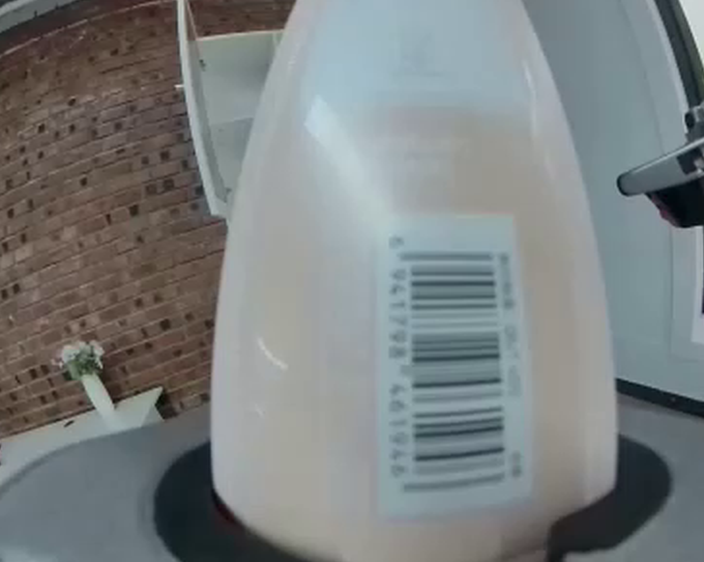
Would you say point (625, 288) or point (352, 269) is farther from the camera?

point (625, 288)

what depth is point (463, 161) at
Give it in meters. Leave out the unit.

0.066

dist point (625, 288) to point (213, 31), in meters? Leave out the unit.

2.186

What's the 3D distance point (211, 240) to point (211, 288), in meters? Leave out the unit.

0.195

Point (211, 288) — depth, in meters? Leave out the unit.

1.202

